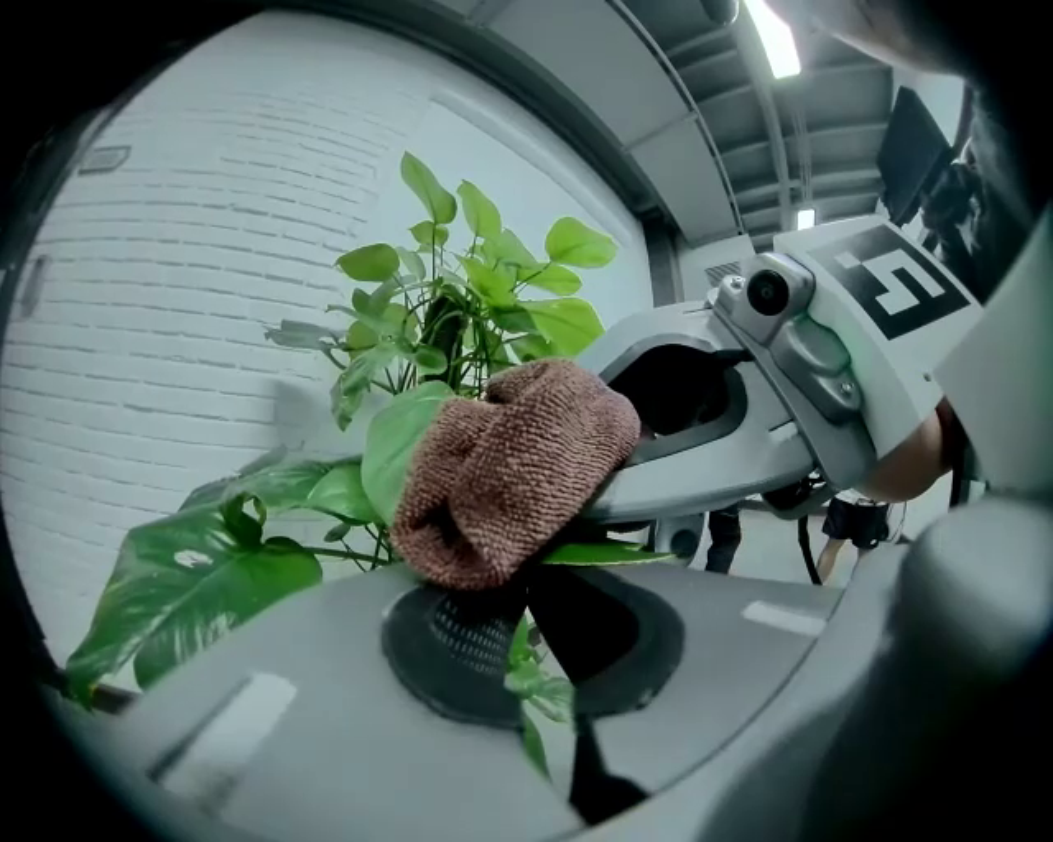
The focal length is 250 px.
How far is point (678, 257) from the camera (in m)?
2.168
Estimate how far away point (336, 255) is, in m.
0.537
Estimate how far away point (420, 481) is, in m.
0.064
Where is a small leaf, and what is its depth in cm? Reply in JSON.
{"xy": [374, 263], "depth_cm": 37.9}
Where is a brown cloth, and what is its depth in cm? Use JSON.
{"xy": [502, 469], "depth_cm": 6.2}
